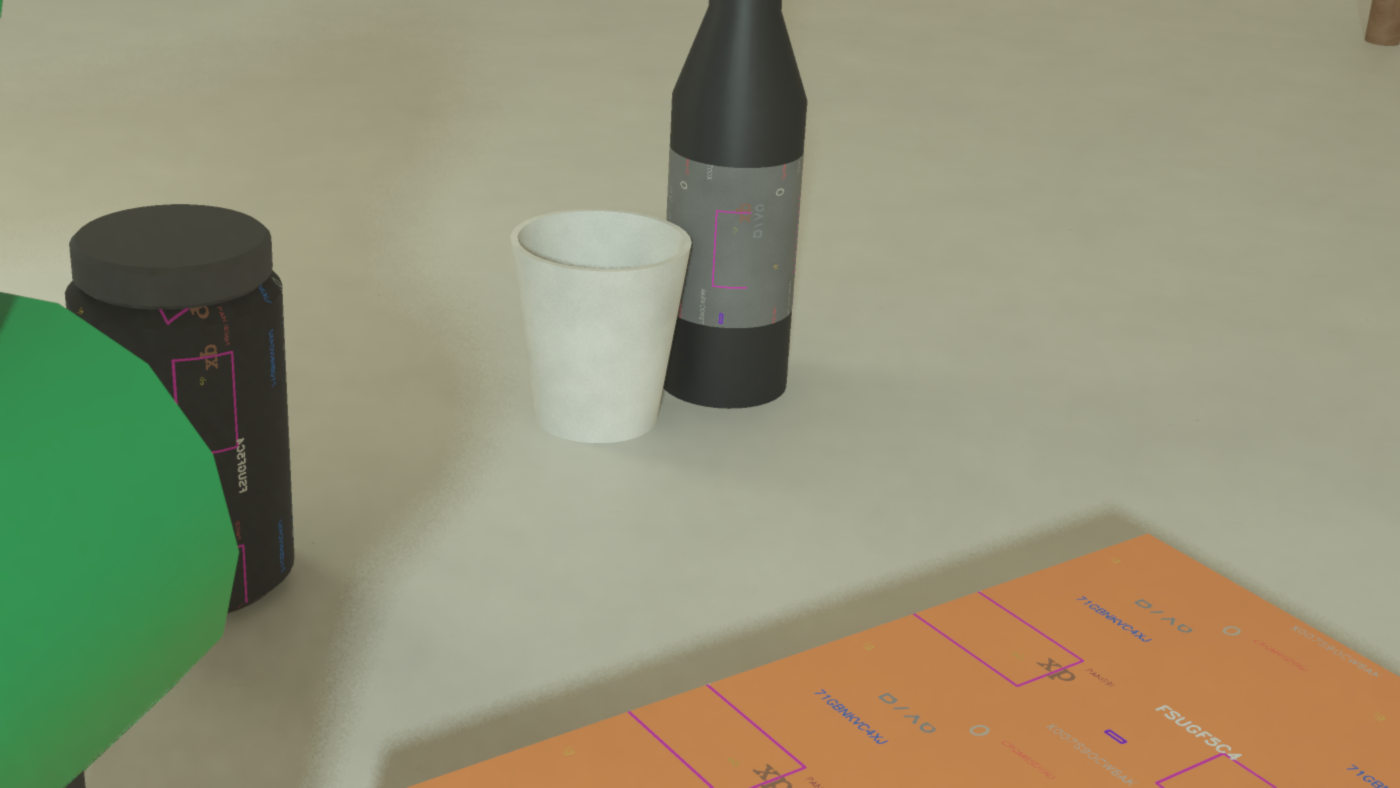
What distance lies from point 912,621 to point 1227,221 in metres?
0.628

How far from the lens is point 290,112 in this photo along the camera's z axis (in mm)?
1264

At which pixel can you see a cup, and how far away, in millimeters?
(598, 317), 805 millimeters

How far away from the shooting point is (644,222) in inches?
33.79

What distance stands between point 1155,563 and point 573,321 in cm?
27.6

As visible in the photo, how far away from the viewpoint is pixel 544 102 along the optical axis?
51.71 inches

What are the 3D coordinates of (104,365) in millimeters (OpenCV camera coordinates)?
(-102, -5, 331)

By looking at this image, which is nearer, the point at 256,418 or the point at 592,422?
the point at 256,418

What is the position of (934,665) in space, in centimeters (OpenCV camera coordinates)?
(7.1, 8.2, 58.2)

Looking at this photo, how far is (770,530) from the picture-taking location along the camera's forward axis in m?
0.775

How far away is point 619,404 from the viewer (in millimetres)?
831

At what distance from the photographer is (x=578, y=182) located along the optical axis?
1162mm

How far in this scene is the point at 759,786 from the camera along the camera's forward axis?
0.523 metres

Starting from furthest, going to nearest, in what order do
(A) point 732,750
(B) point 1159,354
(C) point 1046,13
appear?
(C) point 1046,13
(B) point 1159,354
(A) point 732,750

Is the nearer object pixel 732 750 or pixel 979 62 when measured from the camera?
pixel 732 750

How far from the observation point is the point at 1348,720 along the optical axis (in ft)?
1.857

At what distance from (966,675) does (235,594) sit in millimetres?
271

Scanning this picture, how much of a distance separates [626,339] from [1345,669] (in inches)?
13.29
